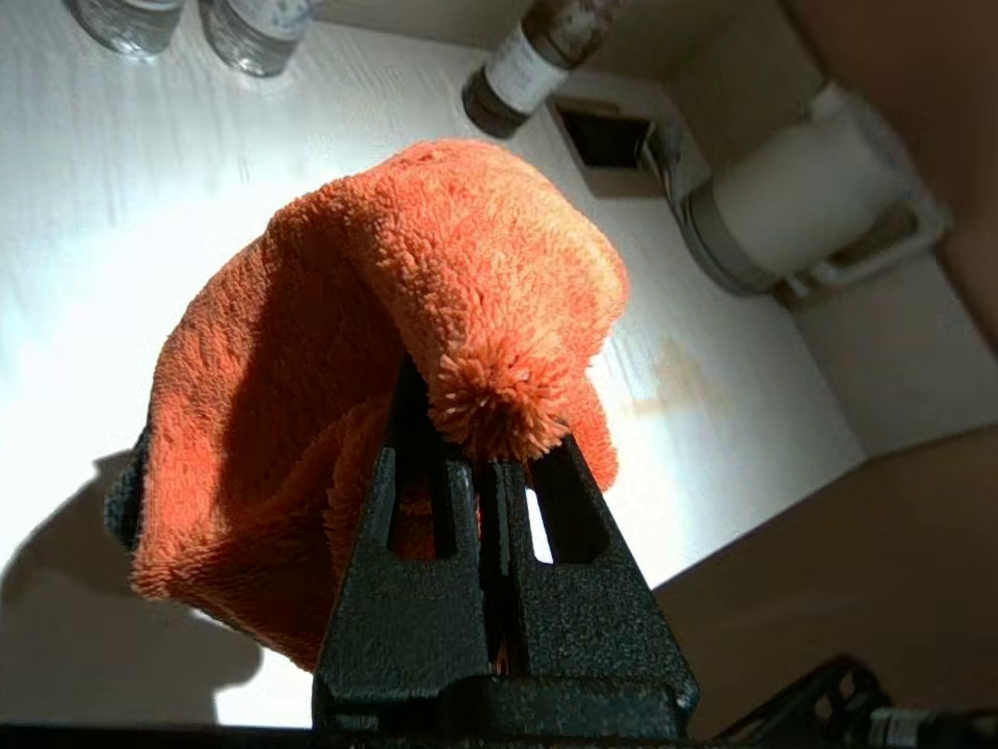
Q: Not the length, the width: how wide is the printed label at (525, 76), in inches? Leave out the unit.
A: 2.3
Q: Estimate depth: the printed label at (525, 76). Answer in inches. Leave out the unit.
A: 22.4
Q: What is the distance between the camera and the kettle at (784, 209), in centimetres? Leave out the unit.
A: 65.4
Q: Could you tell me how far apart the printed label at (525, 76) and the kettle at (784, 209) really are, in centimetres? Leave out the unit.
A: 29.7
